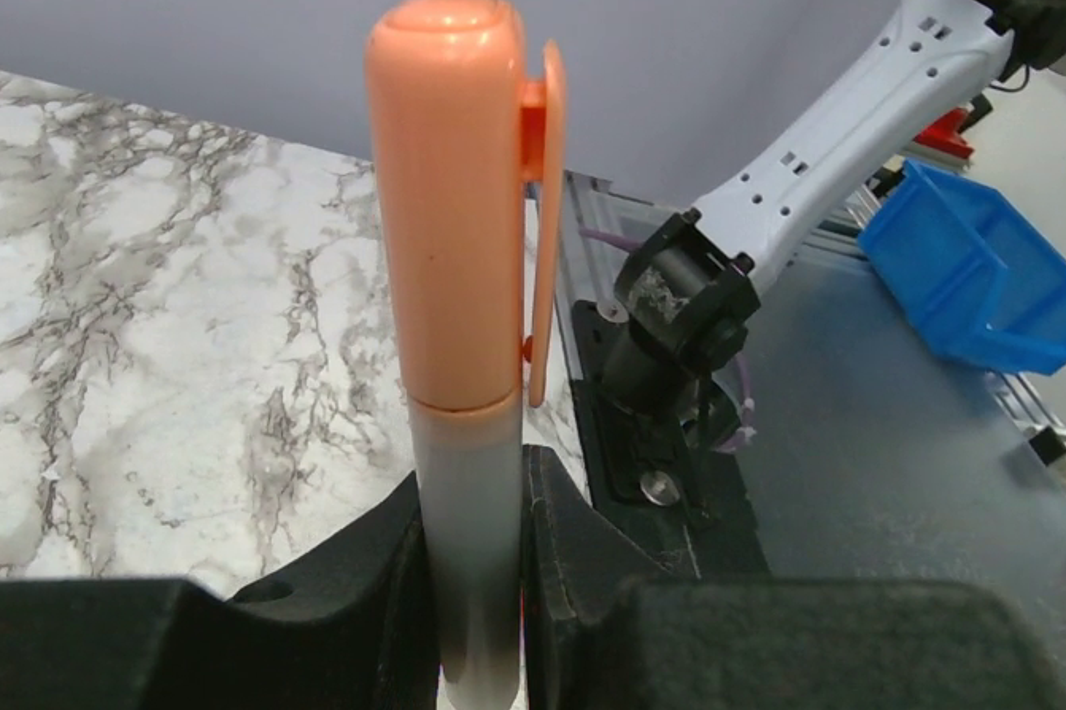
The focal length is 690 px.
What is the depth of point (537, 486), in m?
0.11
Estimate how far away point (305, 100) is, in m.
0.64
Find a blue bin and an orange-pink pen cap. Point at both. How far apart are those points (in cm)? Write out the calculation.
Blue bin: at (977, 272), depth ≈ 70.7 cm
Orange-pink pen cap: at (453, 194), depth ≈ 6.3 cm
Gap in the image plane ≈ 48.7 cm
Depth gap = 70.7 - 6.3 = 64.4 cm
Straight-line distance = √(gap in the image plane² + depth gap²) = √(48.7² + 64.4²) = 80.7 cm
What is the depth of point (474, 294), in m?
0.07
